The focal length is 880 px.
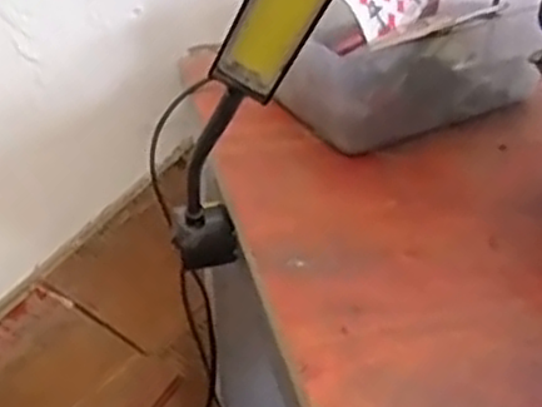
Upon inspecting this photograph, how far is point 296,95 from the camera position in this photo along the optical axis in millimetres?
527

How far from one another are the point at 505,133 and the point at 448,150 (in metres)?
0.038

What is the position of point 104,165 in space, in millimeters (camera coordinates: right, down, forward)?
(-128, -29, 663)

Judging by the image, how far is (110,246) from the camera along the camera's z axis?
68.7 cm

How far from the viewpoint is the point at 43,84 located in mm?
619

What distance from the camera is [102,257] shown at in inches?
27.18

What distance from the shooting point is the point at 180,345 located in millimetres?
755

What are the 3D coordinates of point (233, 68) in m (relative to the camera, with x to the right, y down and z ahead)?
(-0.013, -0.046, 0.299)

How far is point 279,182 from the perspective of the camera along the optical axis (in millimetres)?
472

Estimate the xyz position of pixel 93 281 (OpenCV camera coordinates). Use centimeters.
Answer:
(-14.6, 6.3, 70.1)

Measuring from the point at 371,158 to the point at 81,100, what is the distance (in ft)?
0.803

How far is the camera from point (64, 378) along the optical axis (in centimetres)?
74.4

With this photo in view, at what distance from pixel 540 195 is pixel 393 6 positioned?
0.525 ft

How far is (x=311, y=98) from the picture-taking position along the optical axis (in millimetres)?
506

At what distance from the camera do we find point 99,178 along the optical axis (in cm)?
66.9
